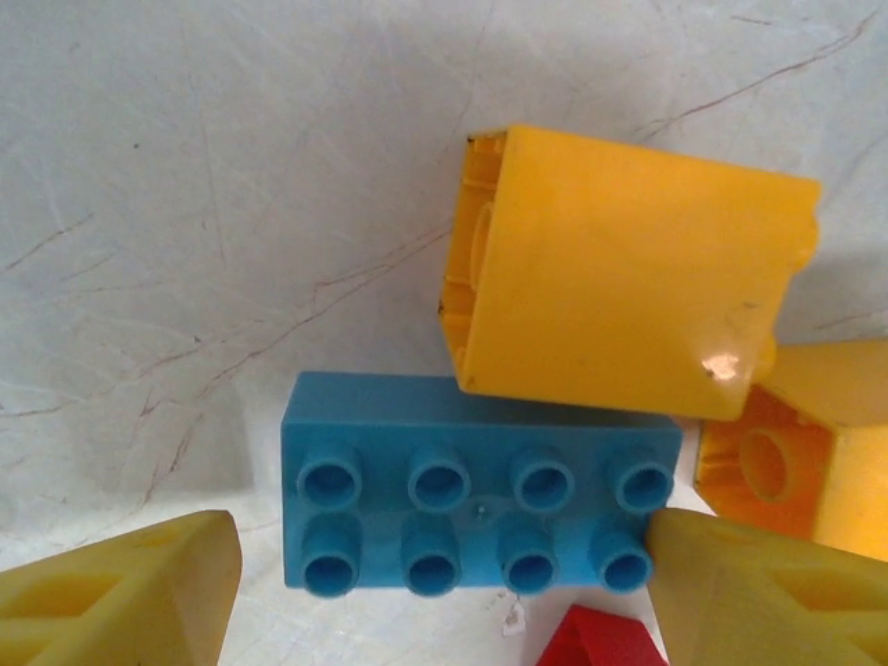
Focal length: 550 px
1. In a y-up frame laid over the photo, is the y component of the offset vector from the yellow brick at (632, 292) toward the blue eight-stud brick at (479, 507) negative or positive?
negative
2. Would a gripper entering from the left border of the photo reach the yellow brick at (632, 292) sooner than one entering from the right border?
no
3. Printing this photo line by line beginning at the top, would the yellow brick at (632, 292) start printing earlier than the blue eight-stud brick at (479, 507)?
yes
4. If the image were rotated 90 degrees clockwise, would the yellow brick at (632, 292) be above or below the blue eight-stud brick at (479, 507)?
below
